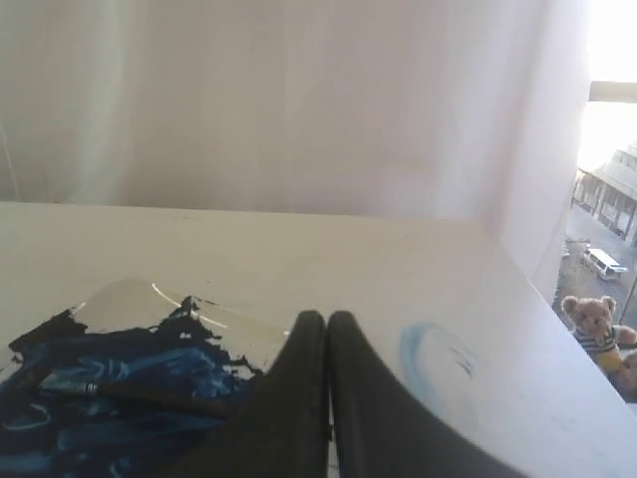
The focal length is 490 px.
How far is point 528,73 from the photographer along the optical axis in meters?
0.724

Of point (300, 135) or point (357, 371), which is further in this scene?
point (300, 135)

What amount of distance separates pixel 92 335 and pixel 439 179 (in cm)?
56.0

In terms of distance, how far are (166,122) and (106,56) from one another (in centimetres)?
12.5

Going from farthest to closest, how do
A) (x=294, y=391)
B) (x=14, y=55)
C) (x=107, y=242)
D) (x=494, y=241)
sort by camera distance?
(x=14, y=55), (x=494, y=241), (x=107, y=242), (x=294, y=391)

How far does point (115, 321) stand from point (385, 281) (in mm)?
291

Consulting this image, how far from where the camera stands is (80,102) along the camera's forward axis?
77.6cm

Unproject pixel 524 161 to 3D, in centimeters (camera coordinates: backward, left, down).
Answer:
(-77.8, -32.3, -12.2)

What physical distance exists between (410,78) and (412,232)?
23.2 centimetres

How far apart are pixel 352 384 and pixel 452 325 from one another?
0.442m

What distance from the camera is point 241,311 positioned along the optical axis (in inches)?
20.04

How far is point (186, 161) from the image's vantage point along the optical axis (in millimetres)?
805

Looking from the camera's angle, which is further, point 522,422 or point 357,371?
point 522,422

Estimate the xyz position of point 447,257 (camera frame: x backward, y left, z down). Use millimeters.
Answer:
(-643, -168, 24)

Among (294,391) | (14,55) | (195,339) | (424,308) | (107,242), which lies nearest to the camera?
(294,391)

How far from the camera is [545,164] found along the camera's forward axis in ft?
2.549

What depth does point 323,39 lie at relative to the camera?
28.18 inches

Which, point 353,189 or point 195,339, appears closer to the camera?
point 195,339

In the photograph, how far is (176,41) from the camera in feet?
2.387

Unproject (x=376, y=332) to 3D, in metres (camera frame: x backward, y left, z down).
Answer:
(-0.485, -0.057, 0.091)

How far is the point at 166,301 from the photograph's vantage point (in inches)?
19.44

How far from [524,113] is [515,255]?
0.237 m

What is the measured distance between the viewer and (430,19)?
0.700m
